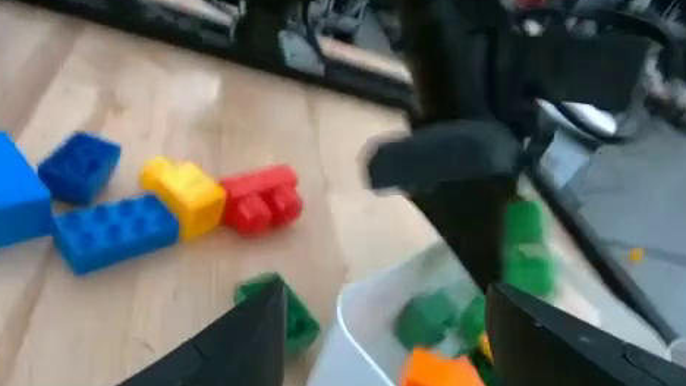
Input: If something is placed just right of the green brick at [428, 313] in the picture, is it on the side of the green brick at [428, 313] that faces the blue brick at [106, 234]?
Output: No
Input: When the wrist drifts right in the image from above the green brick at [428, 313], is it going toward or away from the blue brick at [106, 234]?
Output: Away from
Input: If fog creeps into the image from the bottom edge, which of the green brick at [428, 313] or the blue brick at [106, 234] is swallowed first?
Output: The green brick
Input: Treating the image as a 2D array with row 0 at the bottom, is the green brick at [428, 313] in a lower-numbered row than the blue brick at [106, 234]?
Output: Yes
